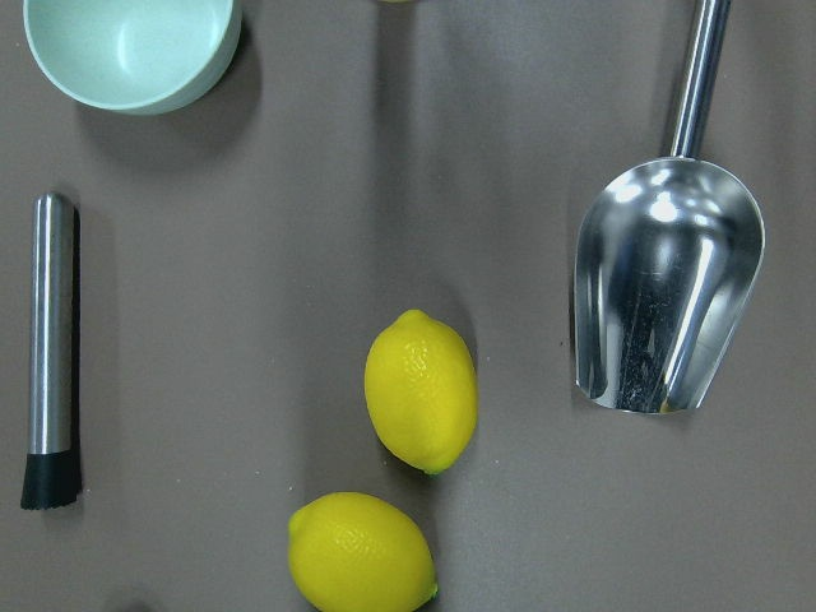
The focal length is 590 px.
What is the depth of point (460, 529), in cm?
37.1
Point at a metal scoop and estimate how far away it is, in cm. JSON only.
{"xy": [672, 236], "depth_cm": 32.3}
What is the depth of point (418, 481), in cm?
37.5
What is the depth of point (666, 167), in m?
0.317
